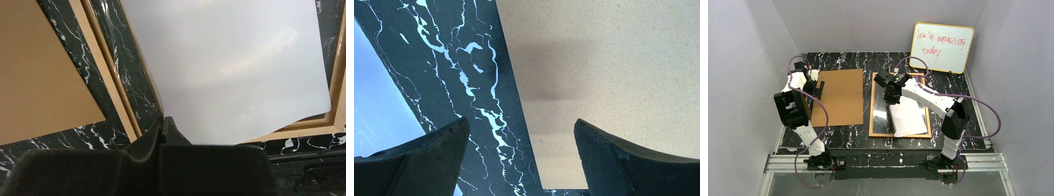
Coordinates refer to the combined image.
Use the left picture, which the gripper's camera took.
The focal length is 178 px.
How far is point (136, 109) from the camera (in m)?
0.299
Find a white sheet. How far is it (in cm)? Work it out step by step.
Position in the image: (228, 69)
Opposite edges: (148, 72), (325, 72)
Apparent span = 325 − 148 = 177 px
Real span ≈ 24.5 cm
Distance = focal length × real span / apparent span = 178 × 24.5 / 177 = 24.6 cm
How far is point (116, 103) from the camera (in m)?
0.279
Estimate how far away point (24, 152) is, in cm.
38.7
